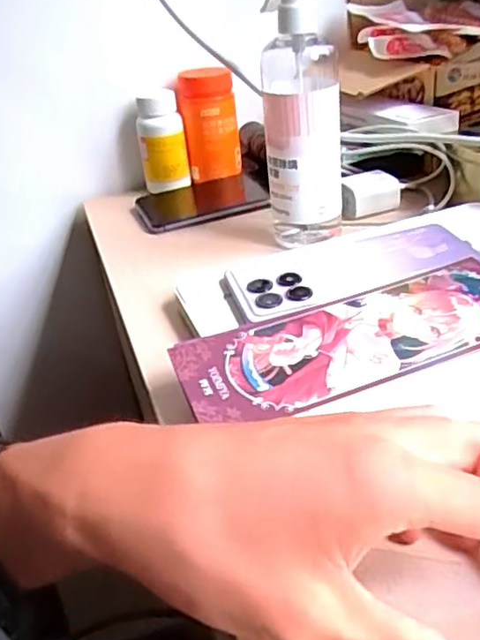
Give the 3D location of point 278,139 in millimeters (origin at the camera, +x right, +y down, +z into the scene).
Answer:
(27, -126, 423)

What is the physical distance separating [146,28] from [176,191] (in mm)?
147

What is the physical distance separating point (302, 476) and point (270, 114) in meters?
0.30

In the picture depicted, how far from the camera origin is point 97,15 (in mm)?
481

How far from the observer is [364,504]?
6.89 inches

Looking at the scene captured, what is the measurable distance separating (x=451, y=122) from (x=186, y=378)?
339 millimetres

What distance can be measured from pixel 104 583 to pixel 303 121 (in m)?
0.32

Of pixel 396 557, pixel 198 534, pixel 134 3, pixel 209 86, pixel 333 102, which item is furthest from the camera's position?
pixel 209 86

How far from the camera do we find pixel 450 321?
1.064 feet

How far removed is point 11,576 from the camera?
23.4 cm

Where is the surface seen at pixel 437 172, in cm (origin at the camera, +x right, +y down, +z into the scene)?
(16.7, -12.5, 50.7)

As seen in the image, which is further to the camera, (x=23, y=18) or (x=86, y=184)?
(x=86, y=184)

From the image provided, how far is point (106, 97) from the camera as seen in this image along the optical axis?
561mm

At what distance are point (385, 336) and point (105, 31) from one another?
14.00 inches

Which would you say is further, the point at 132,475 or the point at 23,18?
the point at 23,18

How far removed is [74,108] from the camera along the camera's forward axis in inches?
21.92

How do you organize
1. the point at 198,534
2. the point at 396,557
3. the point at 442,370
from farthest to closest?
the point at 442,370 → the point at 396,557 → the point at 198,534

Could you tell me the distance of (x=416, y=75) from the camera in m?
0.52

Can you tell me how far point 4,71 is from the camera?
53.4 centimetres

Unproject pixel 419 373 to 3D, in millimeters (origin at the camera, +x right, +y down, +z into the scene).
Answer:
(88, 26, 300)

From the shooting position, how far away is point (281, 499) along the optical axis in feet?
0.58

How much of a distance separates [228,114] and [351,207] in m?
0.16

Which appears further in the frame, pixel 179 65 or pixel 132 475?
pixel 179 65
